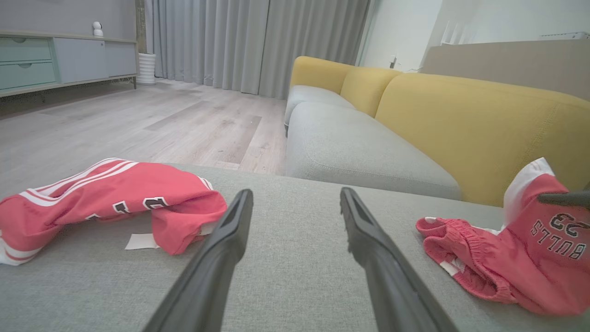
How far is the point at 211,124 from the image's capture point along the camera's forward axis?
1.879 m

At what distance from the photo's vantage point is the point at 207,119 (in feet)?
6.470

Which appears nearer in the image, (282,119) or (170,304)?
(170,304)

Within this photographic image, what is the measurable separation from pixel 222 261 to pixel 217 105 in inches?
106.76

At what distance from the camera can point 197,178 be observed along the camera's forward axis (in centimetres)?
31.9

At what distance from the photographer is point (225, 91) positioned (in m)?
3.338

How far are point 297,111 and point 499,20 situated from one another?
1.432m

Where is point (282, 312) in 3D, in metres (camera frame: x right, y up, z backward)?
(-0.012, -0.131, -0.215)

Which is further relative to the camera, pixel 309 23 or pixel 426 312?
pixel 309 23

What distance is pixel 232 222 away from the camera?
0.084m

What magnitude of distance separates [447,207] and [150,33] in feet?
13.566

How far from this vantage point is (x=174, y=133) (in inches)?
61.30

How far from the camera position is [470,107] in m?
0.828

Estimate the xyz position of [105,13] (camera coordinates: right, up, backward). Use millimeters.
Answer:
(-2028, 1755, -2281)

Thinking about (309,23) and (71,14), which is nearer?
(71,14)

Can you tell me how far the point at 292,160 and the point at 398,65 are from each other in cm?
185.0

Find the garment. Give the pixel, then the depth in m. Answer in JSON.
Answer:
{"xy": [530, 258], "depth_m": 0.247}

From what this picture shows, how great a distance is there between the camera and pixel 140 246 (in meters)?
0.254
